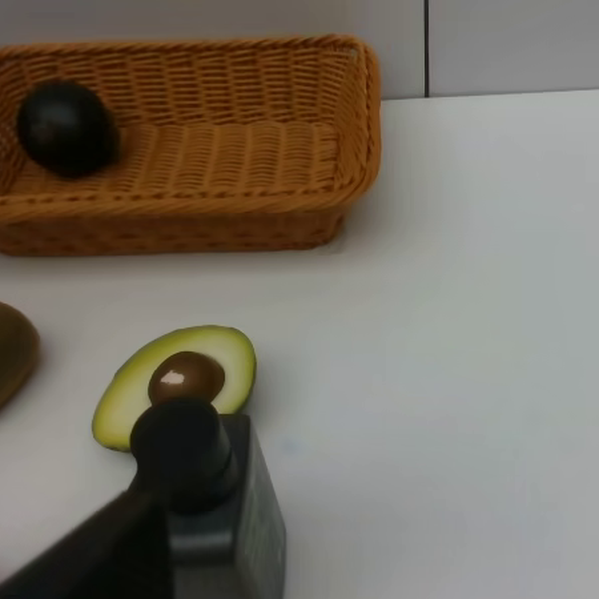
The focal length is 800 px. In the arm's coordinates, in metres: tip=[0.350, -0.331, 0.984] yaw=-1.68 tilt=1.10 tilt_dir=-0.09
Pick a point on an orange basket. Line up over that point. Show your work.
Orange basket: at (256, 201)
Spot straight below the gripper: below the image
Gap right in the image: about -0.105 m
Gap up in the image: about 0.316 m
Image right, in the arm's axes = (cos(yaw), sin(yaw)) = (cos(-1.68), sin(-1.68)) = (-0.109, -0.994)
Image up, in the arm's axes = (-sin(yaw), cos(yaw)) = (0.994, -0.109)
Move = gap right * image right + gap up * image up = -0.105 * (-0.109, -0.994) + 0.316 * (0.994, -0.109) = (0.326, 0.070) m
Target = tip + move = (0.350, -0.331) + (0.326, 0.070) = (0.676, -0.261) m
Distance to move = sqrt(0.326^2 + 0.070^2) = 0.333 m
Lined up already (within 0.02 m)? 0.333 >= 0.02, so no
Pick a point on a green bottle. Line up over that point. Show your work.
Green bottle: at (208, 513)
Spot straight below the gripper: below the image
Gap right in the image: about -0.087 m
Gap up in the image: about 0.091 m
Image right, in the arm's axes = (cos(yaw), sin(yaw)) = (cos(-1.68), sin(-1.68)) = (-0.109, -0.994)
Image up, in the arm's axes = (-sin(yaw), cos(yaw)) = (0.994, -0.109)
Move = gap right * image right + gap up * image up = -0.087 * (-0.109, -0.994) + 0.091 * (0.994, -0.109) = (0.100, 0.077) m
Target = tip + move = (0.350, -0.331) + (0.100, 0.077) = (0.450, -0.254) m
Distance to move = sqrt(0.100^2 + 0.077^2) = 0.126 m
Lined up already (within 0.02 m)? 0.126 >= 0.02, so no
